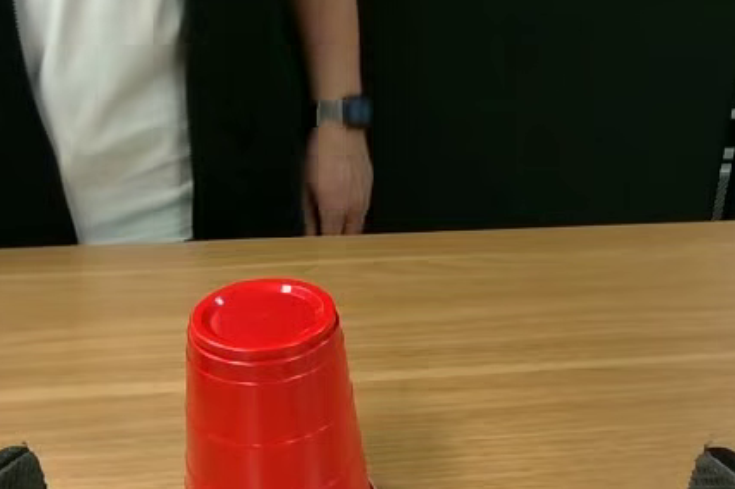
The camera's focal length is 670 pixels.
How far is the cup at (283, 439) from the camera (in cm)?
27.7
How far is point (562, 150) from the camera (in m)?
0.931
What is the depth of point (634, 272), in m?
0.557
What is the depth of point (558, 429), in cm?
37.9
